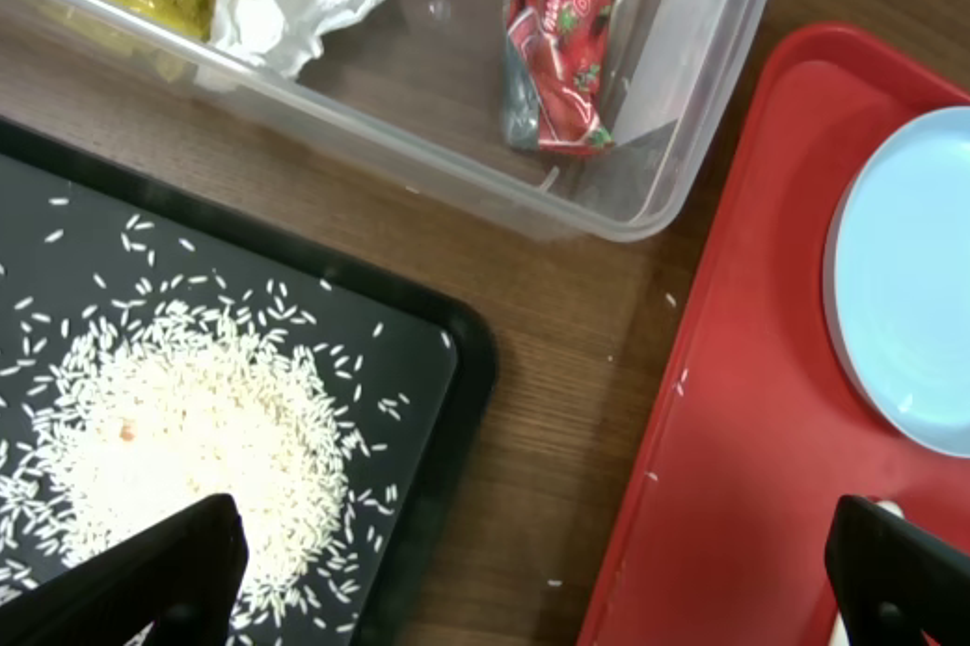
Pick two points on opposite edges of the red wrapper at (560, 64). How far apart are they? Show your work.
Physical size ≈ 4.1 cm
Edges: (507, 64), (600, 65)
Size in the image = √((600 - 507)² + (65 - 64)²) = 93 px
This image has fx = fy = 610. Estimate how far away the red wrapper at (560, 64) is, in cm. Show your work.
Depth = focal length × physical size / size in the image = 610 × 4.1 / 93 = 26.9 cm
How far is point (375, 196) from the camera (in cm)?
25.7
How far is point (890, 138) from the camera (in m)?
0.299
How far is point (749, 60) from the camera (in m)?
0.304
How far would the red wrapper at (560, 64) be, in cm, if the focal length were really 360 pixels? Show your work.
Depth = focal length × physical size / size in the image = 360 × 4.1 / 93 = 15.9 cm
